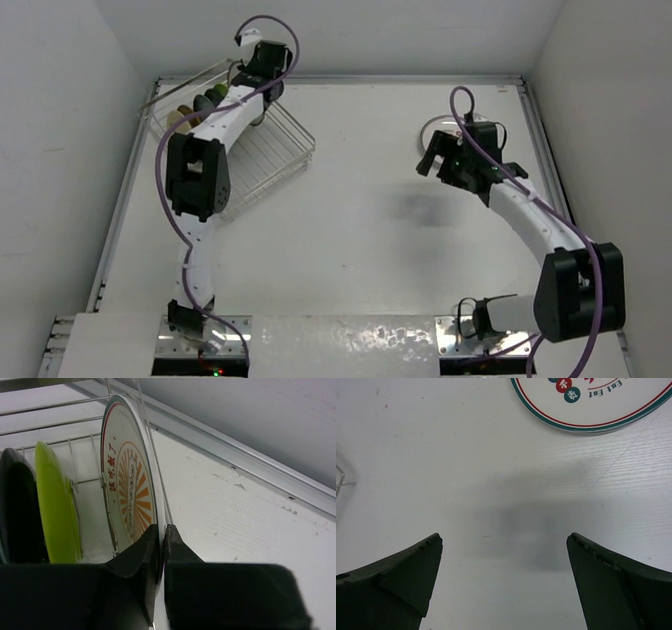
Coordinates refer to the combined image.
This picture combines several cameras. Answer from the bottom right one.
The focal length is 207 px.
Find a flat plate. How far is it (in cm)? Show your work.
Pixel: (609, 409)
Opposite edges: (525, 405), (660, 405)
Span in the image = 660 - 525 = 135 px
Real span ~ 12.6 cm
Depth = focal length * real span / span in the image = 207 * 12.6 / 135 = 19.3 cm
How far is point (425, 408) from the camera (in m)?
0.290
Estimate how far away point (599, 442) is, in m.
0.223
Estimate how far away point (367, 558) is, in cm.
37.5
